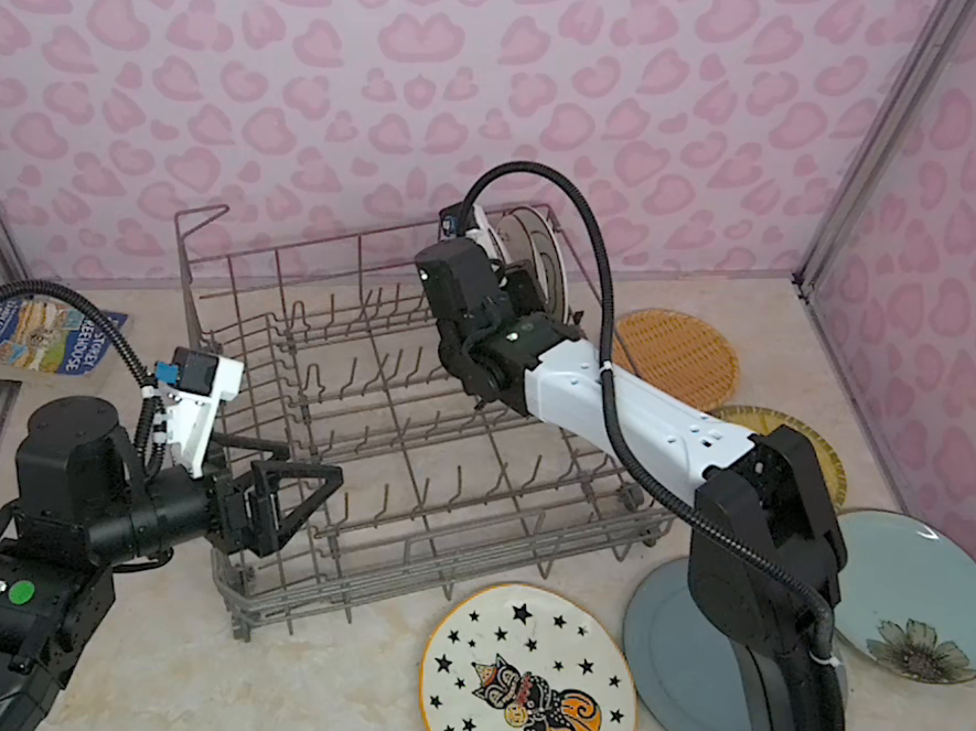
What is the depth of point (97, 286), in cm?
124.3
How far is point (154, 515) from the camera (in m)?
0.585
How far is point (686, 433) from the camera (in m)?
0.580
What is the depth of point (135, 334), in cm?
117.2
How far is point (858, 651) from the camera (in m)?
0.865
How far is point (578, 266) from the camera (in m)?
1.029
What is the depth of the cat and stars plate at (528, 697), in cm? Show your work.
Edge pixels: (418, 697), (639, 697)
True size ≈ 22.2 cm
Size in pixels = 639 - 418 = 221 px
Focal length ≈ 830 px
Depth = focal length * true size / size in pixels = 830 * 22.2 / 221 = 83.4 cm
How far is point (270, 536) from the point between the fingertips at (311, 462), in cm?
10.1
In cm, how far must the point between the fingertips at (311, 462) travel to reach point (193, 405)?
11.7
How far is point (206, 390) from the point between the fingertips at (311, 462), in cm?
11.7
